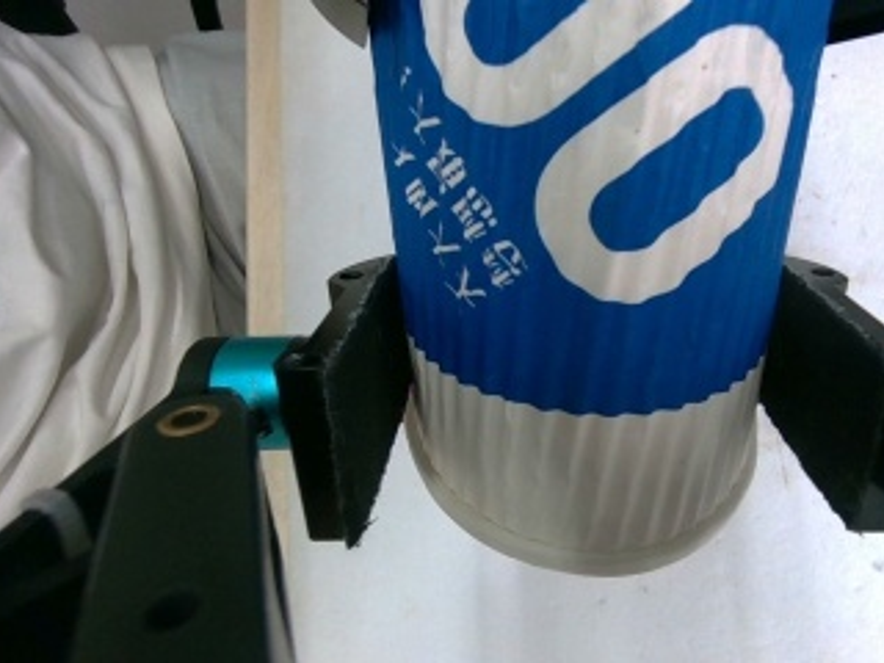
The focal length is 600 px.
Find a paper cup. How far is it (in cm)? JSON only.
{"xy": [595, 120], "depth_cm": 6.6}
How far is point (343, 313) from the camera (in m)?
0.086
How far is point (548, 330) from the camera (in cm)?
7.7
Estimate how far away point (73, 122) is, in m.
0.262
